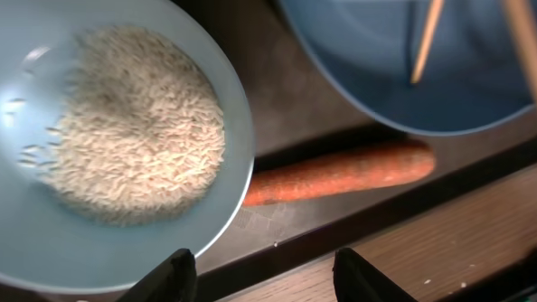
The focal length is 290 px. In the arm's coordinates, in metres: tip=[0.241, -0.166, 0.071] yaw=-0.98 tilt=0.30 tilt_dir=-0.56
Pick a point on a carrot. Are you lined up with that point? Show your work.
Carrot: at (390, 164)
Going straight down, the gripper lands at: (232, 200)
Error right in the image ≈ 0.092 m
Error up in the image ≈ 0.007 m
Image right, in the arm's axes = (cos(yaw), sin(yaw)) = (cos(-0.98), sin(-0.98)) = (0.557, -0.830)
Image up, in the arm's axes = (-sin(yaw), cos(yaw)) = (0.830, 0.557)
Move = error right · image right + error up · image up = 0.092 · (0.557, -0.830) + 0.007 · (0.830, 0.557) = (0.057, -0.072) m
Target = tip + move = (0.241, -0.166) + (0.057, -0.072) = (0.298, -0.238) m
Length of the move = √(0.057² + (-0.072)²) = 0.092 m
Lined up (within 0.02 m)? 0.092 ≥ 0.02, so no
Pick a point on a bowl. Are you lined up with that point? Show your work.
Bowl: at (41, 250)
Going straight down, the gripper lands at: (232, 200)
Error right in the image ≈ -0.087 m
Error up in the image ≈ -0.020 m
Image right, in the arm's axes = (cos(yaw), sin(yaw)) = (cos(-0.98), sin(-0.98)) = (0.557, -0.830)
Image up, in the arm's axes = (-sin(yaw), cos(yaw)) = (0.830, 0.557)
Move = error right · image right + error up · image up = -0.087 · (0.557, -0.830) + (-0.020) · (0.830, 0.557) = (-0.065, 0.061) m
Target = tip + move = (0.241, -0.166) + (-0.065, 0.061) = (0.176, -0.105) m
Length of the move = √((-0.065)² + 0.061²) = 0.089 m
Lined up (within 0.02 m)? 0.089 ≥ 0.02, so no
